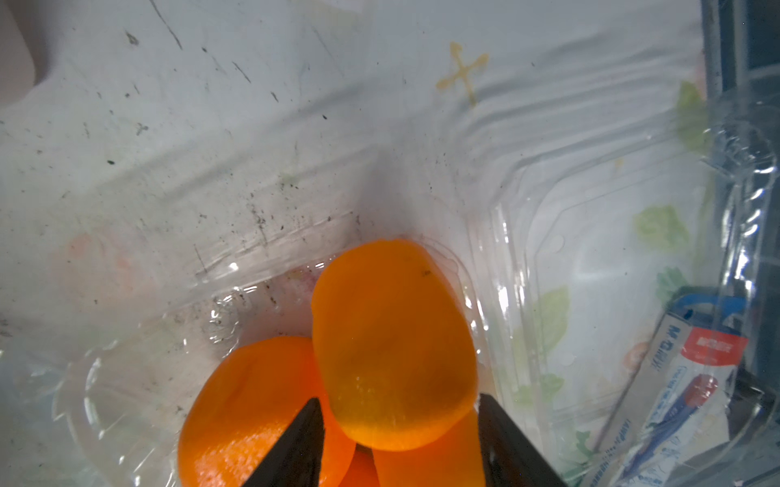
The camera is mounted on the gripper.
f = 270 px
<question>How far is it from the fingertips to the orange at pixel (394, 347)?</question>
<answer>2.3cm</answer>
